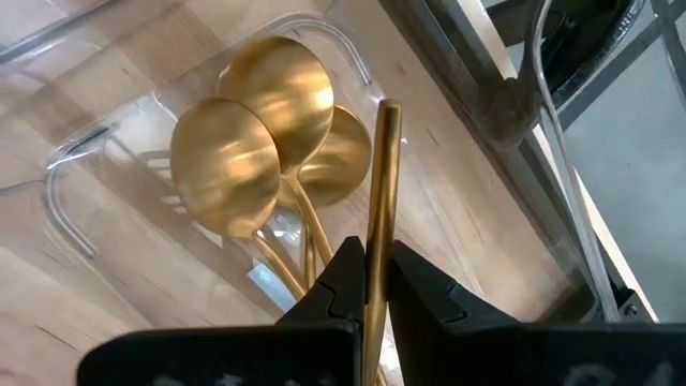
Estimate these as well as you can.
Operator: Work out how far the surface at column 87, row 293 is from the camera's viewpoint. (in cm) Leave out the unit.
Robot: 14.7
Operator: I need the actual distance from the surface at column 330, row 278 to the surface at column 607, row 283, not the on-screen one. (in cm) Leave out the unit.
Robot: 22.8
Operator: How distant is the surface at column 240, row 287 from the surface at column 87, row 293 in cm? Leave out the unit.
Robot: 6.3
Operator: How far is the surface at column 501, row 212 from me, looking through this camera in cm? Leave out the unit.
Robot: 20.1
